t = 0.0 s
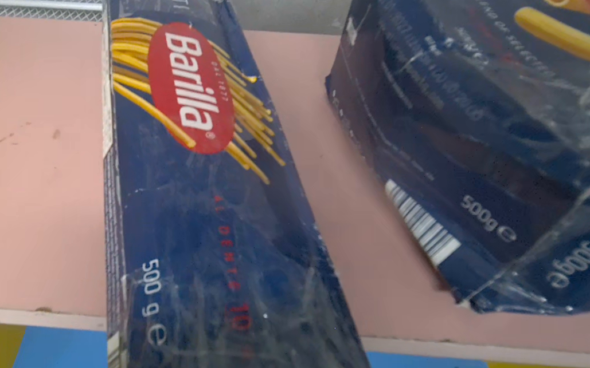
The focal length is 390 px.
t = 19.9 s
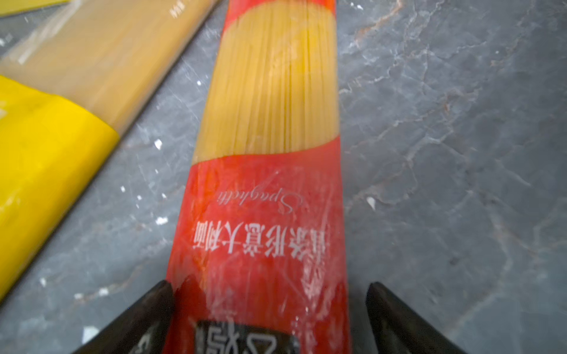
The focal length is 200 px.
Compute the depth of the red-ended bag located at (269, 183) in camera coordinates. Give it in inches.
around 3.5 inches
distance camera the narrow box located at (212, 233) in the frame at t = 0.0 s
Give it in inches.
around 4.3 inches
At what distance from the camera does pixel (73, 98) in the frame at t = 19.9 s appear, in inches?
around 4.5 inches
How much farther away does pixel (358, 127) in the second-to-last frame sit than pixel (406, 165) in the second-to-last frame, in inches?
around 1.0 inches
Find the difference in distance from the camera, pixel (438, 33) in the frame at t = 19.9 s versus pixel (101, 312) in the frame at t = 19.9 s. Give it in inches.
around 3.0 inches
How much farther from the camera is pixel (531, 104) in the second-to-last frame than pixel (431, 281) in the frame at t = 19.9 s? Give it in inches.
1.2 inches
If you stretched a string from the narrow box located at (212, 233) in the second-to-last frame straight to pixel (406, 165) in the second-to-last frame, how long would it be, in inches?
around 3.4 inches
